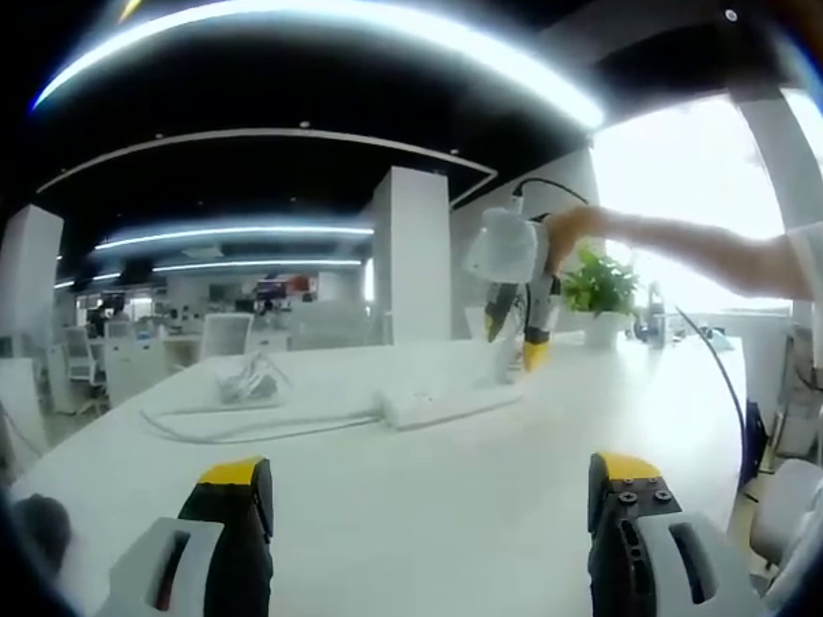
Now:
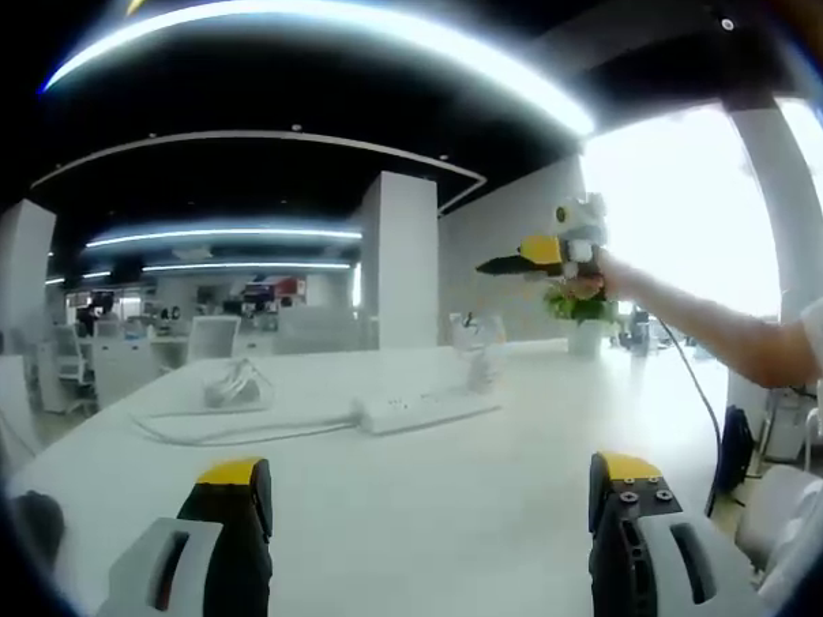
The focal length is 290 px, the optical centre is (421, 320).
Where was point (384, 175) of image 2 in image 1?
[394, 170]
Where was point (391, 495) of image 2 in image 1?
[409, 490]
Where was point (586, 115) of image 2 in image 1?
[595, 107]
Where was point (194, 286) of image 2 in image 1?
[205, 285]
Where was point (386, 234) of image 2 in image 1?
[397, 230]
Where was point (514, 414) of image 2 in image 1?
[530, 408]
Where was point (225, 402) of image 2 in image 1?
[240, 399]
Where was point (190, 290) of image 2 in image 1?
[201, 289]
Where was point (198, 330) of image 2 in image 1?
[210, 328]
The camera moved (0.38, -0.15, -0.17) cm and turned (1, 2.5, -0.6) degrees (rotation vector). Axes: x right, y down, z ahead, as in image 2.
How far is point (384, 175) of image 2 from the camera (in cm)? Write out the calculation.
Same point in image 1: (394, 170)
Lens distortion: too large to triangulate
Depth by eye ≈ 295.6 cm
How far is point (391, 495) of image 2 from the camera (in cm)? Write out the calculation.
Same point in image 1: (409, 490)
Lens distortion: too large to triangulate
Depth by eye ≈ 18.7 cm
